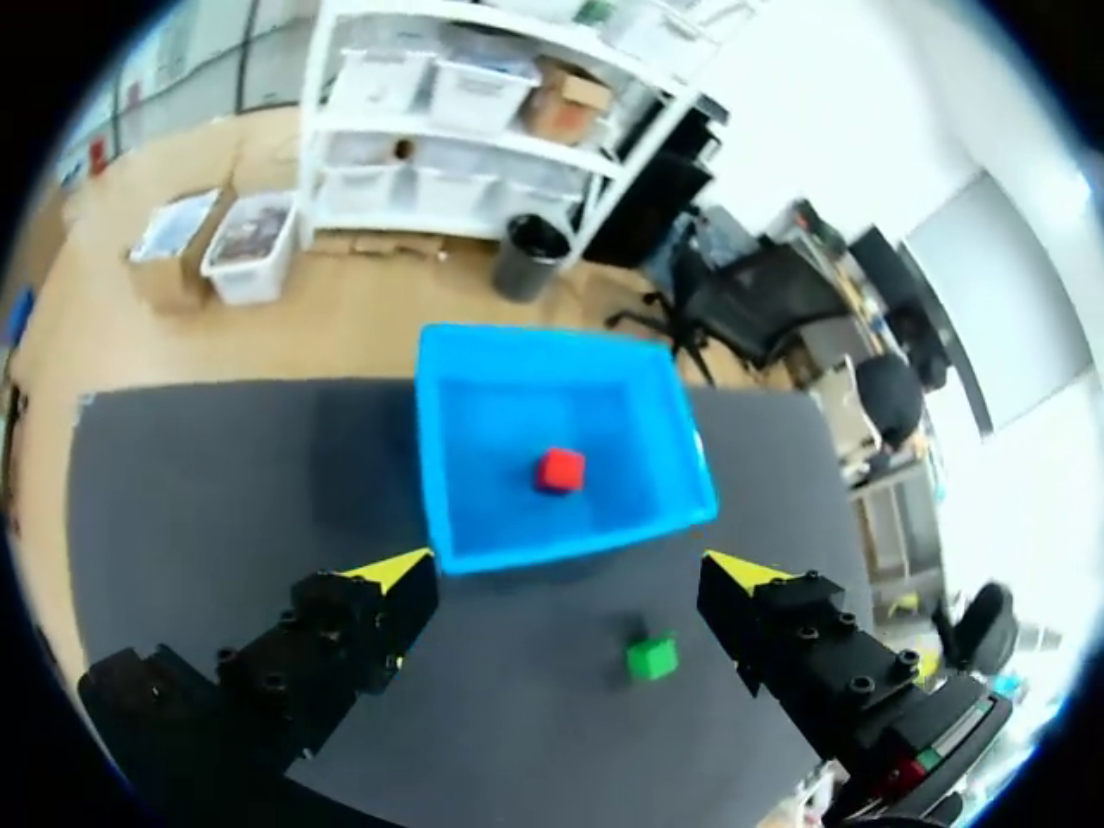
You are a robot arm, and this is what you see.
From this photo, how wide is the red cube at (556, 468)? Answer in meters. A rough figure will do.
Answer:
0.04 meters
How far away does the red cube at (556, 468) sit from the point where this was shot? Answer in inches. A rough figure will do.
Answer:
11 inches
